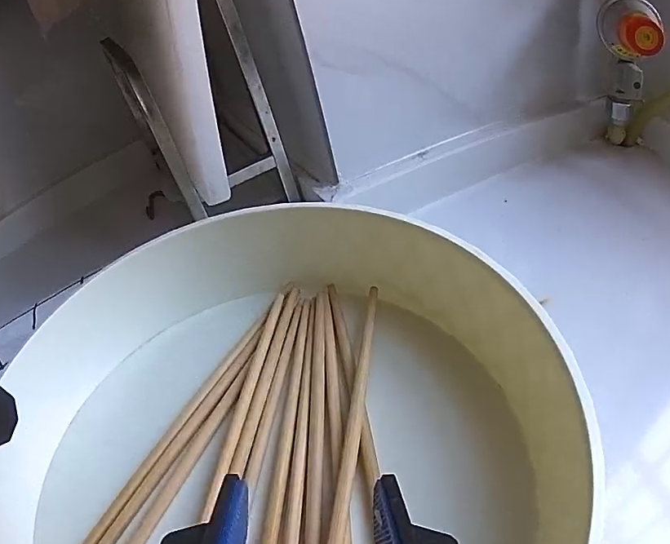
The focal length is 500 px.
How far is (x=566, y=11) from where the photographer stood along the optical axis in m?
0.35

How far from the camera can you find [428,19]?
0.31m

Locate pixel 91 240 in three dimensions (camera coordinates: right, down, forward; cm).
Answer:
(-24.0, -4.0, 46.0)

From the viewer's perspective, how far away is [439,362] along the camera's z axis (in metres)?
0.25

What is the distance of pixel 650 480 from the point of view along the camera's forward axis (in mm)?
204

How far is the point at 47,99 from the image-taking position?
0.44m

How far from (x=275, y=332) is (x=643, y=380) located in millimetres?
217

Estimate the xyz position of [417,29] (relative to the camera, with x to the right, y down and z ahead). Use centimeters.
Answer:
(5.6, -16.8, 31.2)

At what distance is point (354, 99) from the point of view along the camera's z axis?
0.32 m

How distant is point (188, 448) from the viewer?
233 mm

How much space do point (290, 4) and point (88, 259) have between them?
0.999ft

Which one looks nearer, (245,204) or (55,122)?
(245,204)

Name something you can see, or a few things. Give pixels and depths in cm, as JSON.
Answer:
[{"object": "round cream basin", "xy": [568, 383], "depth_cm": 17.1}]

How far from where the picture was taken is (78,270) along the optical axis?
0.43 metres

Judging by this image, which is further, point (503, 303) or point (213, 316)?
point (213, 316)

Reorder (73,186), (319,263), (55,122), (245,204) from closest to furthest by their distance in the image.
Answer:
(319,263) → (245,204) → (55,122) → (73,186)

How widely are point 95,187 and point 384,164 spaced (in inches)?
13.13

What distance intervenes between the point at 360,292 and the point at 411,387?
6.9 centimetres
